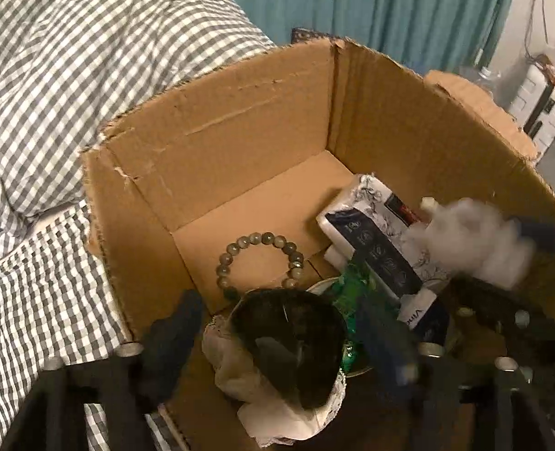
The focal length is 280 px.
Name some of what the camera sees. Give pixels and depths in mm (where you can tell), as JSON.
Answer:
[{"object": "cup", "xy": [290, 348]}, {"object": "bead bracelet", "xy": [260, 261]}, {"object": "lace cloth", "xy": [276, 417]}, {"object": "checked duvet", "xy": [37, 68]}, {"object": "green wrapper", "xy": [352, 288], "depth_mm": 205}]

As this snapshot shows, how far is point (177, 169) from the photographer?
0.23 m

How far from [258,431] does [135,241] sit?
13.8 centimetres

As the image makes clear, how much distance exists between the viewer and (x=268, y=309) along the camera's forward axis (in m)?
0.14

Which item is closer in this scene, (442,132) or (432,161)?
(442,132)

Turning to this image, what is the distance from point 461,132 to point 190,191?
240 mm

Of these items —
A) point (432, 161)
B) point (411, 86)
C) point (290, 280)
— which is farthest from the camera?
point (290, 280)

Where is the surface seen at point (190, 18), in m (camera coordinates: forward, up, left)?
(0.285, 0.272, 0.115)

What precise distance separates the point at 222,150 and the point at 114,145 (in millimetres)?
99

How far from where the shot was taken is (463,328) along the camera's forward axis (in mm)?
212

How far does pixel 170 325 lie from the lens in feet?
0.29

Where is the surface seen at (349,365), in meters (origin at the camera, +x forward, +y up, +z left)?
(0.184, -0.103, -0.052)

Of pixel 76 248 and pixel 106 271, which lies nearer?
pixel 106 271

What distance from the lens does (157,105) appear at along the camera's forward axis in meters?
0.18

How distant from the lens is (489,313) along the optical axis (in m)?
0.10

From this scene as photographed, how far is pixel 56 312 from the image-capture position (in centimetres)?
24.0

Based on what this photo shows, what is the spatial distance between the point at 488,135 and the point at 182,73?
1.102ft

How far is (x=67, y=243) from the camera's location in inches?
11.07
